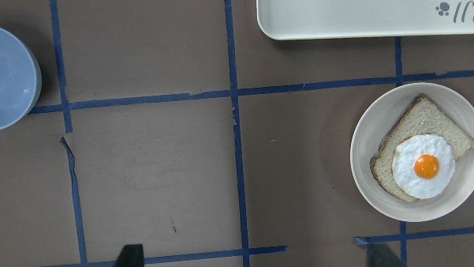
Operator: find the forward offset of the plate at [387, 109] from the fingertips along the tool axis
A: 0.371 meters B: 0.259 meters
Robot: A
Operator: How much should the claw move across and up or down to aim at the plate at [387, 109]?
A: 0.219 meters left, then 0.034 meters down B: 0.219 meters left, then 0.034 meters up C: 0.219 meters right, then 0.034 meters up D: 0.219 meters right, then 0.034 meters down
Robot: C
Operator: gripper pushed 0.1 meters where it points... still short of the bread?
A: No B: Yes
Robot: B
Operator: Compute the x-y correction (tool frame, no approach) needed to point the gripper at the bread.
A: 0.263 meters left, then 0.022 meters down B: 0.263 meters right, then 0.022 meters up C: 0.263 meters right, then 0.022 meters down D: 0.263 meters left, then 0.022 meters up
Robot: B
